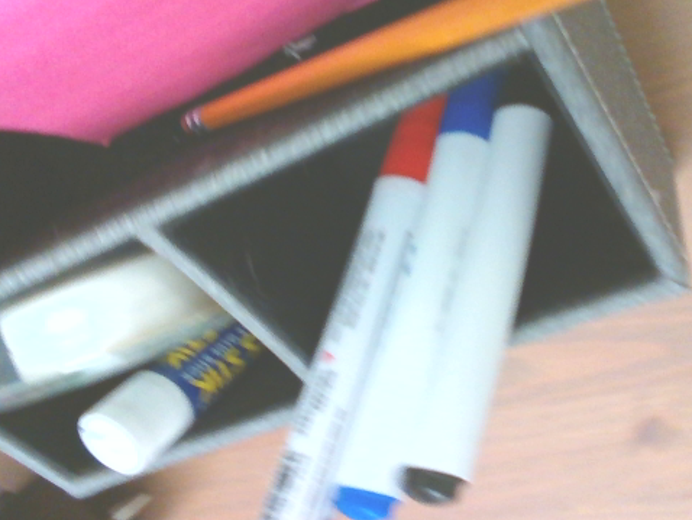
### Order the white marker at (487, 302) and the glue stick at (155, 401) by distance to the camera: which is closest?
the white marker

### I need the depth offset of pixel (668, 498) relative to pixel (598, 141), please.
14.0cm

### What is the distance between the camera and the orange pencil at (426, 31)?
14.4cm

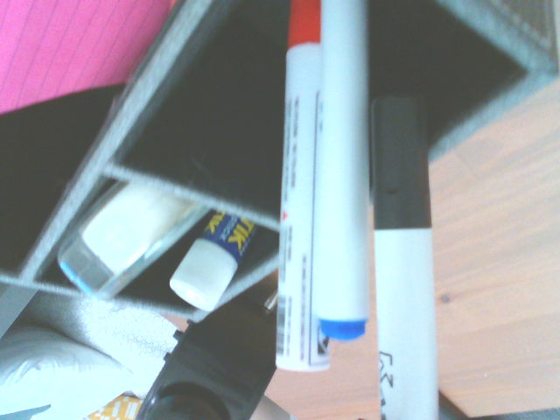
### Order the marker at (404, 262) and pixel (288, 73) by distance to the camera: which is closest?
the marker at (404, 262)

### I need the depth offset of pixel (263, 178) relative to pixel (136, 101), please.
4.6cm

### What is the distance between the camera and pixel (324, 124)?
14.3cm

